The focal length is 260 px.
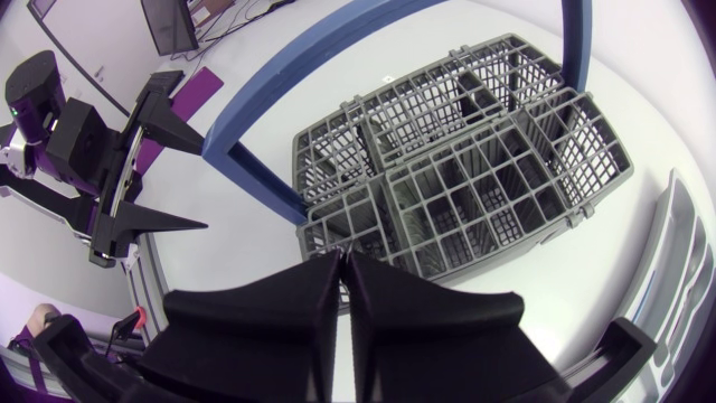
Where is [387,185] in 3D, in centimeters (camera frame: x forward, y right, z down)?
(15.2, 2.4, -0.2)

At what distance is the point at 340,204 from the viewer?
162 millimetres

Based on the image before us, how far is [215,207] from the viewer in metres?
0.365

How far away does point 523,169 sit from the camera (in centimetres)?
14.0

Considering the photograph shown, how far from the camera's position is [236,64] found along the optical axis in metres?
0.581

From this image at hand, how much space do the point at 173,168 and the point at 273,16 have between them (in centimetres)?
60.2

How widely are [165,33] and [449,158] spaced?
1.194 m

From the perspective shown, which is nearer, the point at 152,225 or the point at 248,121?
the point at 248,121

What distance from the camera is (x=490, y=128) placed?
0.153 m

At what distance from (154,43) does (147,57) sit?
48.41 inches

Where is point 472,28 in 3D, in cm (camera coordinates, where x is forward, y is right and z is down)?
(39.0, 24.9, -32.0)

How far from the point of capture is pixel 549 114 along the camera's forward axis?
0.462 ft

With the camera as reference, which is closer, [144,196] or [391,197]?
[391,197]

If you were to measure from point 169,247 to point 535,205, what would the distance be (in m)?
0.502

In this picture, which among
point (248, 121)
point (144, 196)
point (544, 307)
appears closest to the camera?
point (248, 121)

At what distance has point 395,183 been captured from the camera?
15.2cm

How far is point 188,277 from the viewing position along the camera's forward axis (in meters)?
0.323

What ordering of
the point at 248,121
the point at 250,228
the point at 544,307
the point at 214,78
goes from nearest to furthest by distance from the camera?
the point at 248,121 < the point at 544,307 < the point at 250,228 < the point at 214,78

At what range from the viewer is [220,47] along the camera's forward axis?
27.88 inches

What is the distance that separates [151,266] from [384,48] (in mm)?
571

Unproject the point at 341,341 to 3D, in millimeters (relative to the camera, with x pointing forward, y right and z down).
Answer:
(230, -6, 159)

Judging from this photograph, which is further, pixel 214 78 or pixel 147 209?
pixel 214 78

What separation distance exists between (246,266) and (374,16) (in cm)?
31.1
